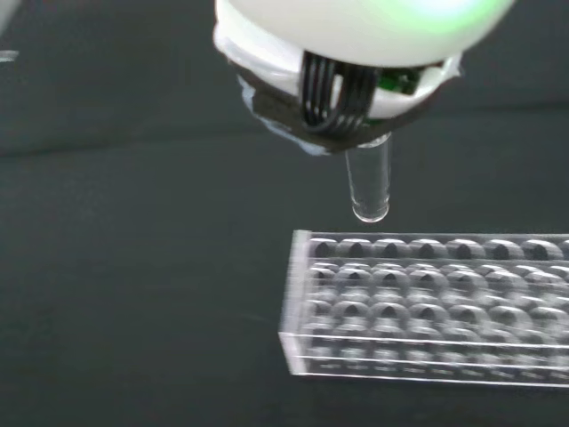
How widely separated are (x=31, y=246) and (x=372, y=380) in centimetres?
32.8

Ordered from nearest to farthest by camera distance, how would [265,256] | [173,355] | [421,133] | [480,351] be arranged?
[480,351], [173,355], [265,256], [421,133]

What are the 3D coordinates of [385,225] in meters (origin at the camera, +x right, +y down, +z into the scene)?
(0.084, 0.010, 0.466)

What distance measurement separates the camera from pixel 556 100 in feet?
1.721

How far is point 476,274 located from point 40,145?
456 millimetres

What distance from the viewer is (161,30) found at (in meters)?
0.680

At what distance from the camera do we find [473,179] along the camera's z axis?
0.483 metres

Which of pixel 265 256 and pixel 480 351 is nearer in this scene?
pixel 480 351

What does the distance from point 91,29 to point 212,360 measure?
490mm

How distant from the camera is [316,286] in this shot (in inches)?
16.80

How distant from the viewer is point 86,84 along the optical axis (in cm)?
63.5

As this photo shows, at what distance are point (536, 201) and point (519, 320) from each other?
0.394ft

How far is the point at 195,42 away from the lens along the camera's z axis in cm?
65.6

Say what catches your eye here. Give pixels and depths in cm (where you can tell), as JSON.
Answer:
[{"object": "test tube", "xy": [368, 181]}, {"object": "rack", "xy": [427, 307], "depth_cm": 40.0}]

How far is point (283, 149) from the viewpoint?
53.4cm

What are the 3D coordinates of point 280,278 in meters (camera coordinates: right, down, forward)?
(-0.005, 0.054, 0.449)

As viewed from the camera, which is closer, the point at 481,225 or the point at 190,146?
the point at 481,225

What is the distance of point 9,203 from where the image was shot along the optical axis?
0.538 meters
